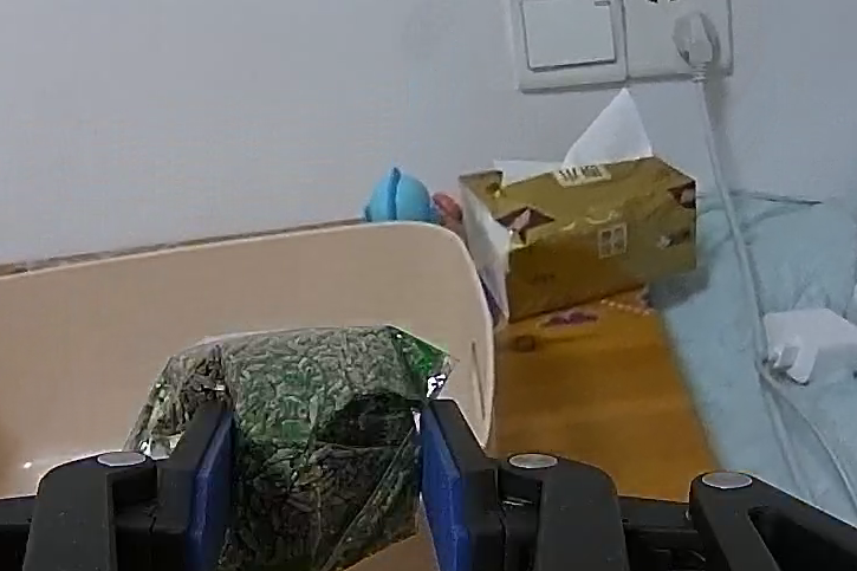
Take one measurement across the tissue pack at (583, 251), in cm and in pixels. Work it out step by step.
Actual size ≈ 8.5 cm
Edge pixels: (576, 165), (587, 300)
Size in the image = √((587 - 576)² + (300 - 165)²) = 135 px
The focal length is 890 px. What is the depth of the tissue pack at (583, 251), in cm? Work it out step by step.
Distance from the camera = focal length × actual size / size in the image = 890 × 8.5 / 135 = 56.0 cm
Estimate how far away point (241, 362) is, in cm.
14.6
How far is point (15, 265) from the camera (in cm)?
77.0
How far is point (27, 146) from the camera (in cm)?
72.8
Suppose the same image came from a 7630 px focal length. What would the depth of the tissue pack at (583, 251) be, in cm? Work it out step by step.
Distance from the camera = focal length × actual size / size in the image = 7630 × 8.5 / 135 = 480.4 cm
